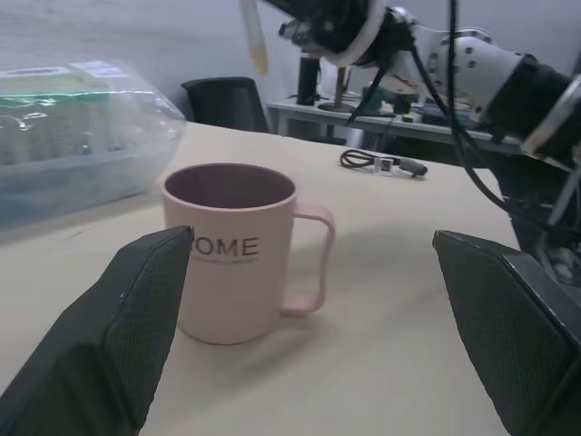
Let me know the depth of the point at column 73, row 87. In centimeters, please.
35.6cm
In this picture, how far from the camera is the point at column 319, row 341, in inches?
9.0in
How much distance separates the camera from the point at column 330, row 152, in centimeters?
68.9cm
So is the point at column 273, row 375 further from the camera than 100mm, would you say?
yes
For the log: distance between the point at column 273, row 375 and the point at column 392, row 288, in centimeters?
12.9cm
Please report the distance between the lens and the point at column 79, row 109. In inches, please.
13.5in
